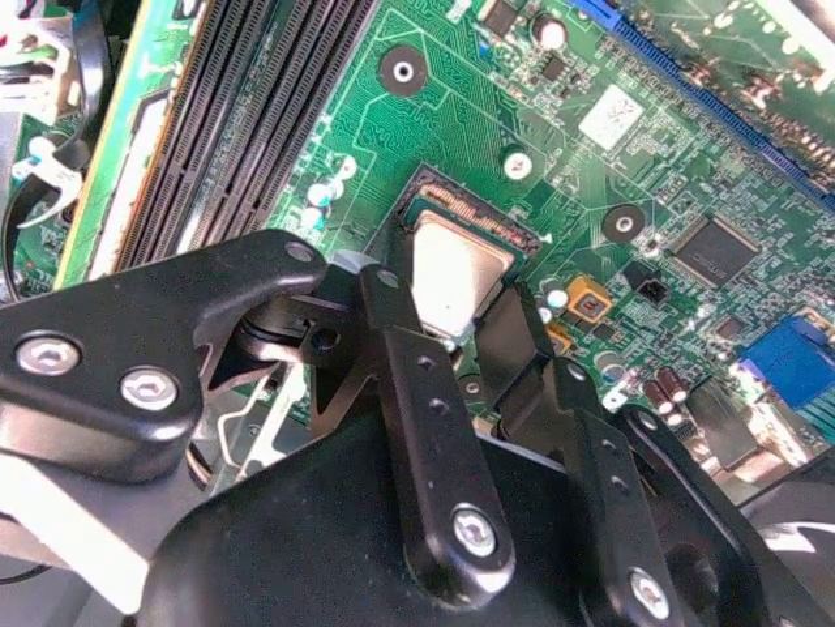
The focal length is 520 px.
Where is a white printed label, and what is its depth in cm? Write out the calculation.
Position in the image: (616, 111)
Edge pixels: (595, 105), (628, 131)
Size in pixels = √((628 − 595)² + (131 − 105)²) = 42 px
Actual size ≈ 1.1 cm
Depth = focal length × actual size / size in pixels = 520 × 1.1 / 42 = 13.6 cm
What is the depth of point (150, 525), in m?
0.060
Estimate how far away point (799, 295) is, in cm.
15.9
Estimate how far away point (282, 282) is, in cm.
9.7
